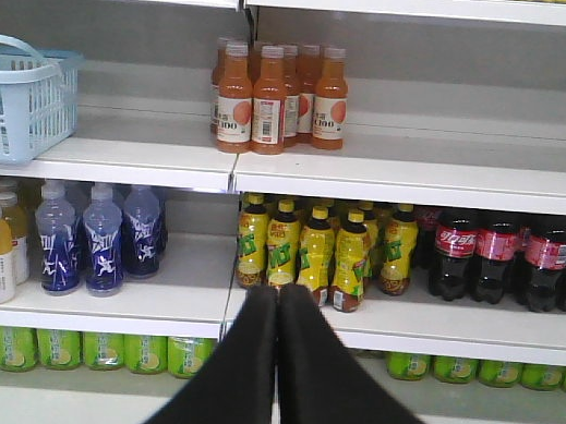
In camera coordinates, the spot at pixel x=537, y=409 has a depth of 52 inches.
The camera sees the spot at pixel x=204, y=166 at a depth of 36 inches.
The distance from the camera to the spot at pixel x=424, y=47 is 44 inches.
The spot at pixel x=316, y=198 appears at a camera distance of 40 inches.
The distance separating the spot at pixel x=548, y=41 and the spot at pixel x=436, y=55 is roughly 12 inches.
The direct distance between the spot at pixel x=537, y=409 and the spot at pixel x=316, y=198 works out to 31 inches.
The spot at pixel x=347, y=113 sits 42 inches from the camera.
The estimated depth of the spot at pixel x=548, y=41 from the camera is 48 inches.
